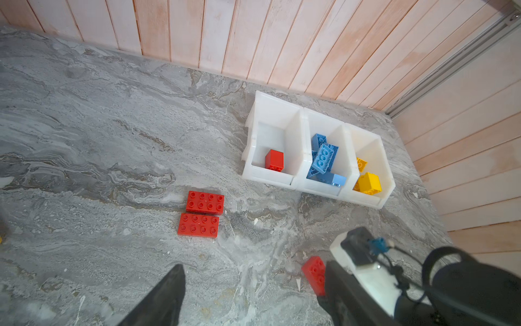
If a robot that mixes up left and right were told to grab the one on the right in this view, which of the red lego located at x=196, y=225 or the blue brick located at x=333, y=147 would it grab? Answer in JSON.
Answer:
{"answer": "the red lego"}
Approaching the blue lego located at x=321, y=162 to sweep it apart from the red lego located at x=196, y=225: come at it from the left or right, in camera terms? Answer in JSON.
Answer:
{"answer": "left"}
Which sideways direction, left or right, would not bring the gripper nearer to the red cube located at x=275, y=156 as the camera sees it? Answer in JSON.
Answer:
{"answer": "left"}
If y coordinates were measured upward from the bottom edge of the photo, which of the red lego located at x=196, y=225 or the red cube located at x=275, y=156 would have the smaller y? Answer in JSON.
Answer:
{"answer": "the red lego"}
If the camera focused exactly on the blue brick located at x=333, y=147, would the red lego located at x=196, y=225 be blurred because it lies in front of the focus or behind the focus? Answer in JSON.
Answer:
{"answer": "in front of the focus"}
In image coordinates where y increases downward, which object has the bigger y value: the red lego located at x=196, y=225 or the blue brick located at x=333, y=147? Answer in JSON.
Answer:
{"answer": "the red lego"}
